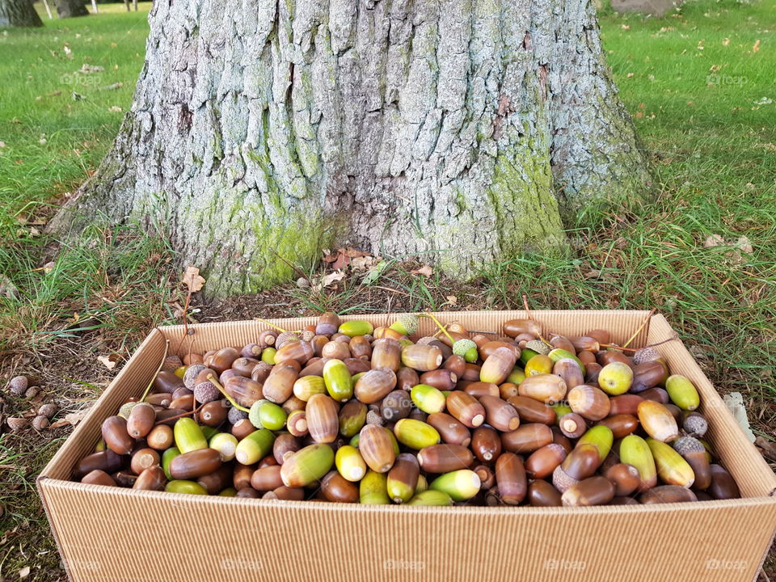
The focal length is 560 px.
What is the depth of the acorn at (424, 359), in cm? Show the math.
Opposite edges: (400, 355), (443, 359)
Physical span ≈ 2.8 cm
Span in pixels = √((443 − 400)² + (359 − 355)²) = 43 px
Depth = focal length × physical span ÷ span in pixels = 560 × 2.8 ÷ 43 = 36.5 cm
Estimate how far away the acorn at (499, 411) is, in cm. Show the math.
Opposite edges: (479, 398), (518, 427)
Physical span ≈ 2.8 cm
Span in pixels = √((518 − 479)² + (427 − 398)²) = 49 px
Depth = focal length × physical span ÷ span in pixels = 560 × 2.8 ÷ 49 = 32.0 cm
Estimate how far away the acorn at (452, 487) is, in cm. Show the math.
Opposite edges: (430, 489), (479, 477)
Physical span ≈ 2.7 cm
Span in pixels = √((479 − 430)² + (489 − 477)²) = 50 px
Depth = focal length × physical span ÷ span in pixels = 560 × 2.7 ÷ 50 = 30.2 cm
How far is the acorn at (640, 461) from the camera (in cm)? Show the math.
Opposite edges: (625, 436), (652, 487)
Physical span ≈ 3.2 cm
Span in pixels = √((652 − 625)² + (487 − 436)²) = 58 px
Depth = focal length × physical span ÷ span in pixels = 560 × 3.2 ÷ 58 = 30.9 cm
